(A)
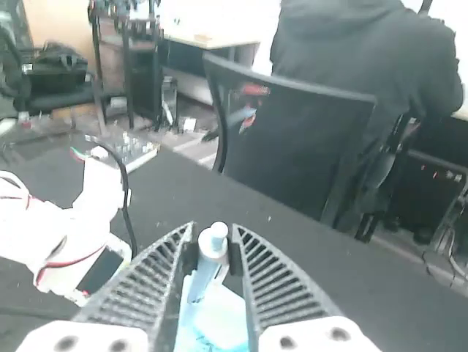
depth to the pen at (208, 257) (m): 0.13
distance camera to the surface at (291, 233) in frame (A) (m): 0.54
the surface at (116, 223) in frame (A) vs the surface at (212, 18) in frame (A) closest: surface at (116, 223) in frame (A)
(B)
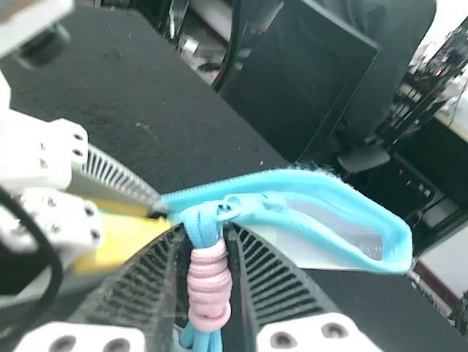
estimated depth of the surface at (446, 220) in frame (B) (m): 1.53
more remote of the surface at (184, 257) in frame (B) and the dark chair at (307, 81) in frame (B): dark chair at (307, 81) in frame (B)
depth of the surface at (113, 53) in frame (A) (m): 2.27
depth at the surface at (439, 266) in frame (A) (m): 1.51
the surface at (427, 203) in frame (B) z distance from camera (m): 1.51
